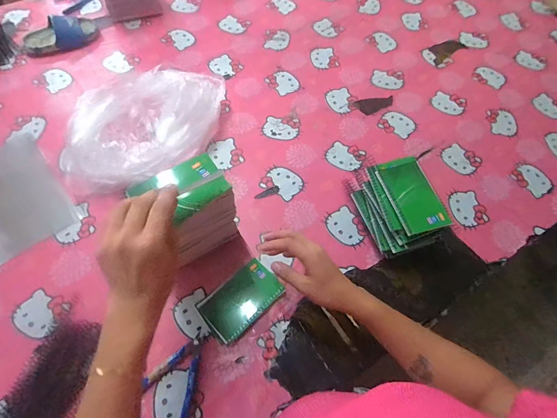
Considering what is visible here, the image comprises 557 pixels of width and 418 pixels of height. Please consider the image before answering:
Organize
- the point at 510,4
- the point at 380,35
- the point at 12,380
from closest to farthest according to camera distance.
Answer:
the point at 12,380 → the point at 380,35 → the point at 510,4

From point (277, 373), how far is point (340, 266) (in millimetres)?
216

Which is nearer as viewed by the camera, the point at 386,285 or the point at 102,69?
the point at 386,285

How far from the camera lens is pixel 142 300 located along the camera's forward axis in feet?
1.108

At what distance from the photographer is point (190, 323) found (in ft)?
1.856

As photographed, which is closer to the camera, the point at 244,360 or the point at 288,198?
the point at 244,360

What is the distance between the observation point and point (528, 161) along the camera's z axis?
77.0cm

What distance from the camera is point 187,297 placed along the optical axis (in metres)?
0.584

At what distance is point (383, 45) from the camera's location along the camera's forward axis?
933 mm

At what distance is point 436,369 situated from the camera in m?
0.431

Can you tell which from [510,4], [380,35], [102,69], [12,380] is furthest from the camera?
[510,4]

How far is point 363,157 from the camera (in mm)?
741

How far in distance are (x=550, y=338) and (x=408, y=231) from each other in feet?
4.922

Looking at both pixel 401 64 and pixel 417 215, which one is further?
pixel 401 64

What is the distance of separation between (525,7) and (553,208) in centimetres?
82.2

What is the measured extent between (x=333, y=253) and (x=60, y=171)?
1.919 feet

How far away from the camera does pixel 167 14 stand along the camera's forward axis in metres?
0.956

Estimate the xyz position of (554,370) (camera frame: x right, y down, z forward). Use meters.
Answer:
(1.201, 0.704, 1.456)

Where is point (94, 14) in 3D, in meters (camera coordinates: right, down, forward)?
(-0.509, -0.537, 0.926)

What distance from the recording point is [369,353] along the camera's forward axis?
0.552m

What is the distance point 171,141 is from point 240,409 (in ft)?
1.589

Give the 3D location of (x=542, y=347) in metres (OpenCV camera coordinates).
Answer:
(1.201, 0.630, 1.522)

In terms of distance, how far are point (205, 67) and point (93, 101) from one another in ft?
0.999
